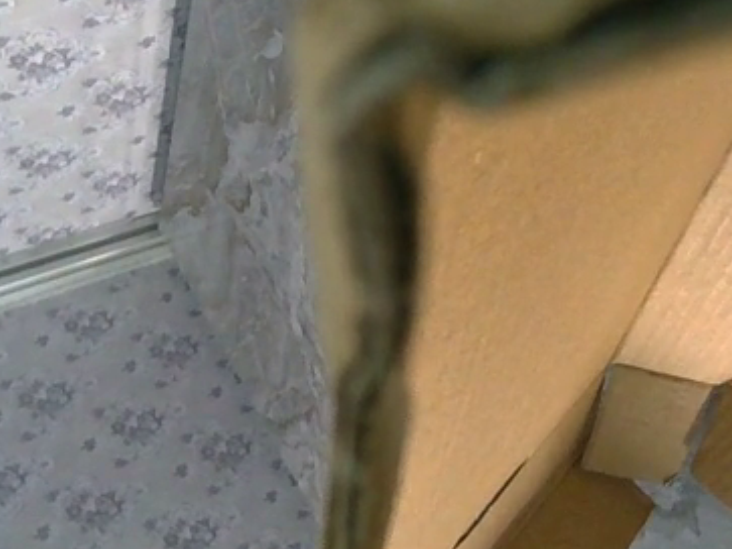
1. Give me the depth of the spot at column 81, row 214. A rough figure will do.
75 cm
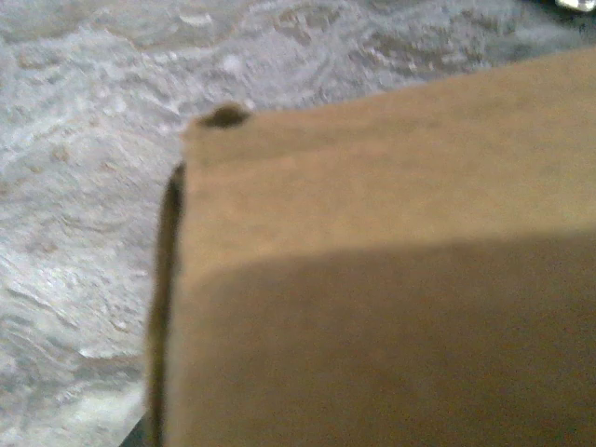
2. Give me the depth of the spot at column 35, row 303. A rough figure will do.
21 cm
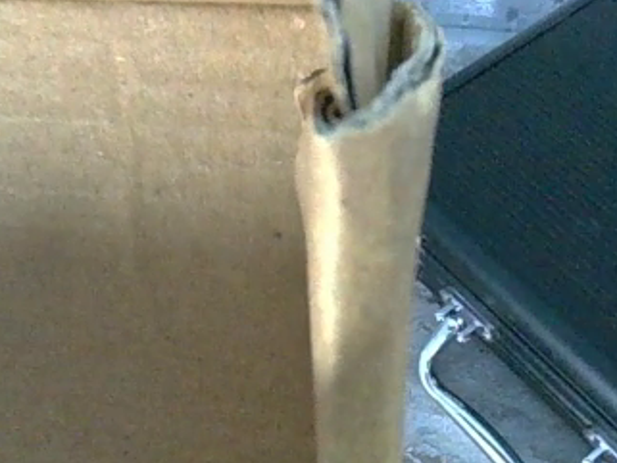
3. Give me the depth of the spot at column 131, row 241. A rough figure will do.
8 cm
